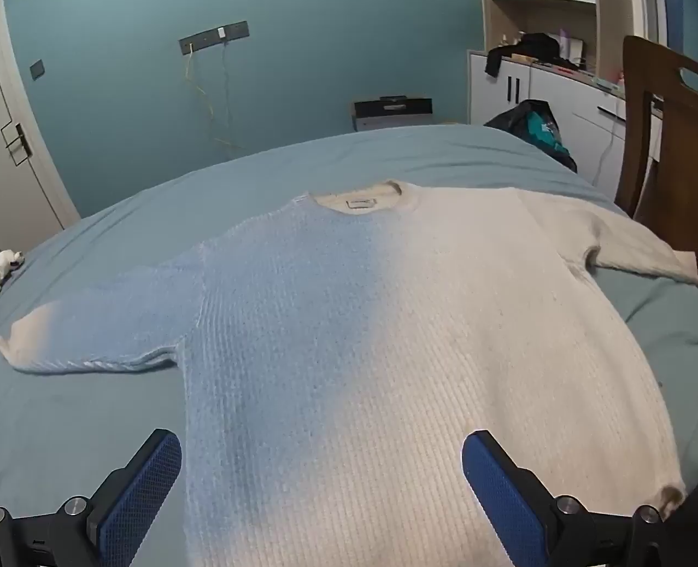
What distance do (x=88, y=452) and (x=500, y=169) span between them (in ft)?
2.911

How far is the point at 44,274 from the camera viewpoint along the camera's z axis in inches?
22.39

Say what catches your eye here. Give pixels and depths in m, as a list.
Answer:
- light blue bed sheet (66,446): 0.261 m
- cream ribbed knit sweater (399,348): 0.340 m

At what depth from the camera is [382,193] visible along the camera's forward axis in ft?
1.959

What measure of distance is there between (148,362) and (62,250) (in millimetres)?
616

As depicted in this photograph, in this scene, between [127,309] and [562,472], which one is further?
[127,309]

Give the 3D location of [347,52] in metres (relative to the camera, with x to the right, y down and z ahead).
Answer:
(0.021, -1.182, 1.422)

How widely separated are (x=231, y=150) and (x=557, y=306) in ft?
5.412

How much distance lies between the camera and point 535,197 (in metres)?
0.554

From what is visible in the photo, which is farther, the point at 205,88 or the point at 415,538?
the point at 205,88

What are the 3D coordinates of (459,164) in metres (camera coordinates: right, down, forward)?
(0.250, -0.271, 0.699)

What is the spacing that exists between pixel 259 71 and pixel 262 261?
139.8cm

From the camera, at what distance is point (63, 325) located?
1.382ft

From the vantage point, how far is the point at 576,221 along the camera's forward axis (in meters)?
0.451

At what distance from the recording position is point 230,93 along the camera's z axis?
139.8 cm

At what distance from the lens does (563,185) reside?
2.086 feet

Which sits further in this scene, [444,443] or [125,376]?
[125,376]

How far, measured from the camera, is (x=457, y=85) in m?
1.655
